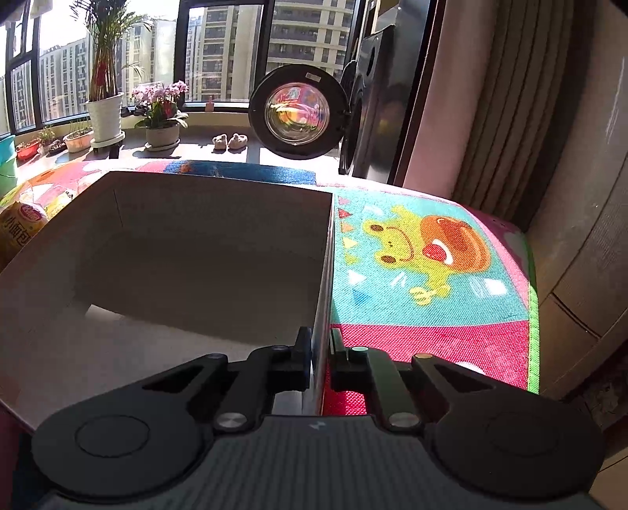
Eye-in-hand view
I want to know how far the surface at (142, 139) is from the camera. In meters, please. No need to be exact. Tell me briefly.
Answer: That's 1.9 m.
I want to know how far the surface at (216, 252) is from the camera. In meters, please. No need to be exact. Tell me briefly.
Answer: That's 0.2 m.
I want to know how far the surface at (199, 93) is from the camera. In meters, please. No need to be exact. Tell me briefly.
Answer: That's 2.0 m.
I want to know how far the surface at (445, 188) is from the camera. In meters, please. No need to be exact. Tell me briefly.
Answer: That's 0.5 m.
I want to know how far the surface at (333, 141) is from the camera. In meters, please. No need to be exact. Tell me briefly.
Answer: That's 1.4 m.
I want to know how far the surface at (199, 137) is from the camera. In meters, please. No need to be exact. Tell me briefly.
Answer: That's 2.0 m.
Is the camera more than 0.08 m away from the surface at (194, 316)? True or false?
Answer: True.
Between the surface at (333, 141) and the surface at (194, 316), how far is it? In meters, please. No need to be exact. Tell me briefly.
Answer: They're about 1.4 m apart.
